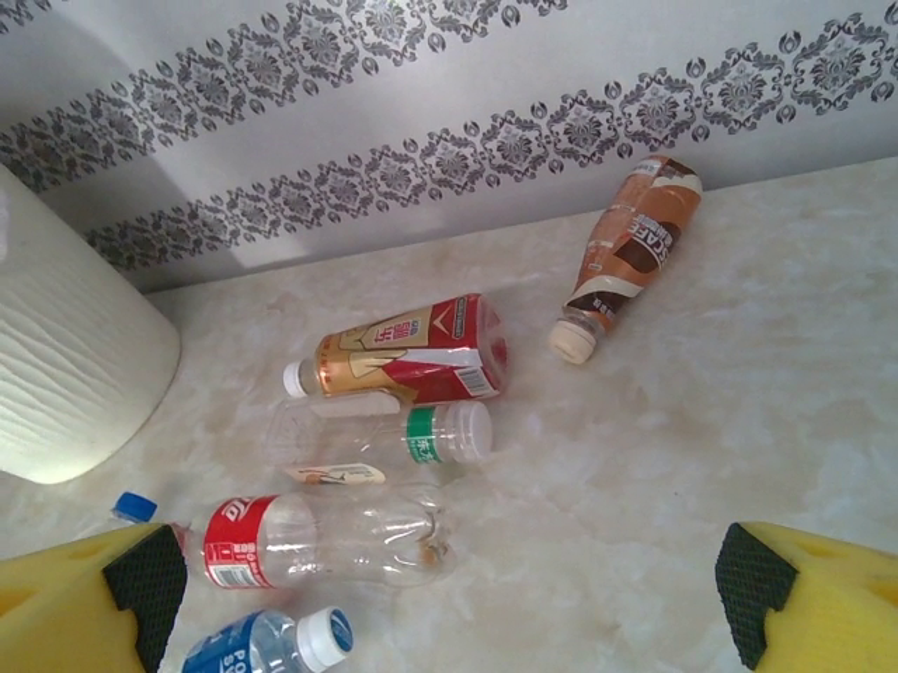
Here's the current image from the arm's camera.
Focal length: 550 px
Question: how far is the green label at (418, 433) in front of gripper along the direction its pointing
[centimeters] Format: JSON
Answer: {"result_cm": 23.5}

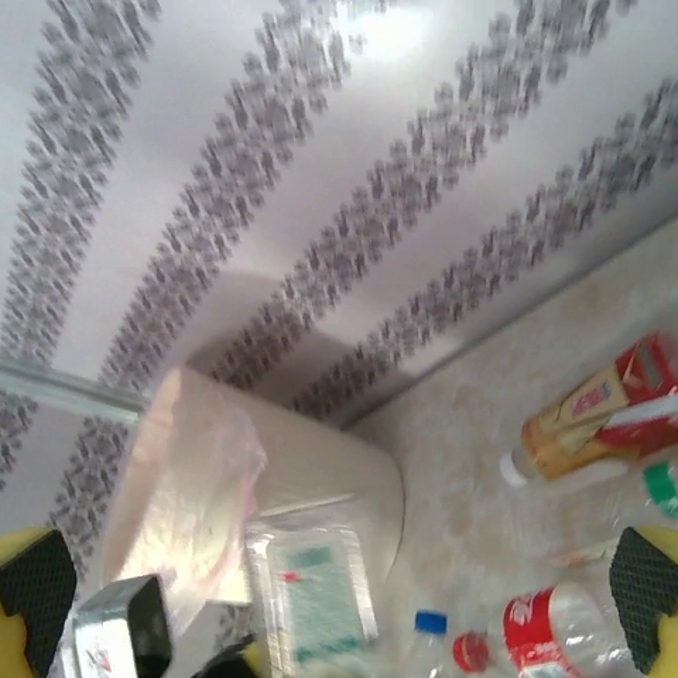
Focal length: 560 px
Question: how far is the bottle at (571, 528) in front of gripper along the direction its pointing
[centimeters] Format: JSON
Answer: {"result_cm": 28.1}

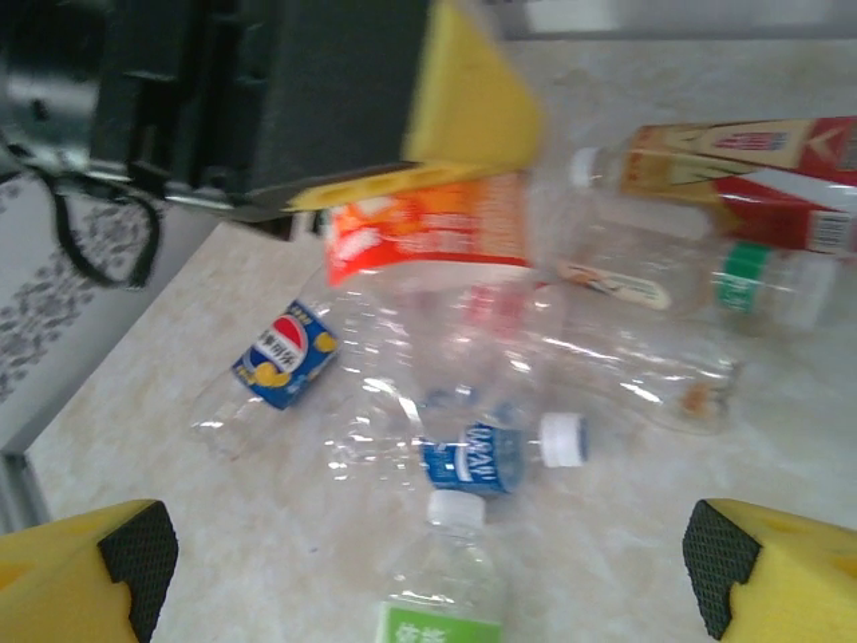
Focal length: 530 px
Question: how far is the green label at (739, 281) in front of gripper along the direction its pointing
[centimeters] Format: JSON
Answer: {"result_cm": 19.9}

